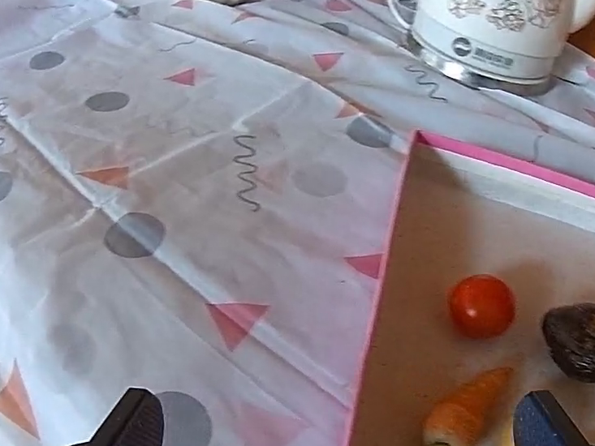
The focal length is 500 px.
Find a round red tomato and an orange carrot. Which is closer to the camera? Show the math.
Round red tomato: at (481, 305), depth ~ 20.4 cm
Orange carrot: at (467, 410), depth ~ 16.8 cm
Compare the depths: 16.8 < 20.4
Answer: orange carrot
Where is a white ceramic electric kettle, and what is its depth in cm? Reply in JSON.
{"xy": [496, 15], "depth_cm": 37.2}
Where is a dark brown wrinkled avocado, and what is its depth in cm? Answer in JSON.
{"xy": [591, 341], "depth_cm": 19.2}
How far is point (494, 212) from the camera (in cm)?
28.4
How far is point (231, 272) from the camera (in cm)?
22.2
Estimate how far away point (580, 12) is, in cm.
38.3
